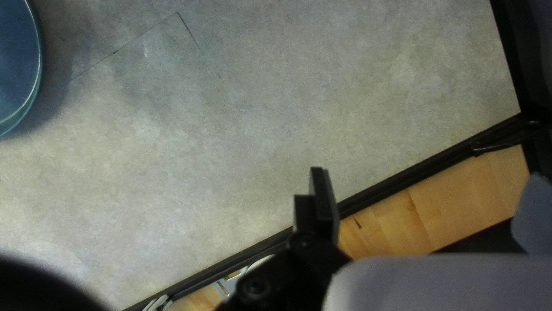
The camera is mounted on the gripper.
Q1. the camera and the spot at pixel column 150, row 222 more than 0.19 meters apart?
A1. Yes.

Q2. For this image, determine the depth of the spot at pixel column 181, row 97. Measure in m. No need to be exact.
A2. It's 0.40 meters away.

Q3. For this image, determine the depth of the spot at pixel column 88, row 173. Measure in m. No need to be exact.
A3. About 0.43 meters.

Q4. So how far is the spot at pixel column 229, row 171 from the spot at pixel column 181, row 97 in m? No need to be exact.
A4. My estimate is 0.11 meters.

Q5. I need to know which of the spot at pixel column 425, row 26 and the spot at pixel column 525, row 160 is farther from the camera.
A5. It would be the spot at pixel column 525, row 160.

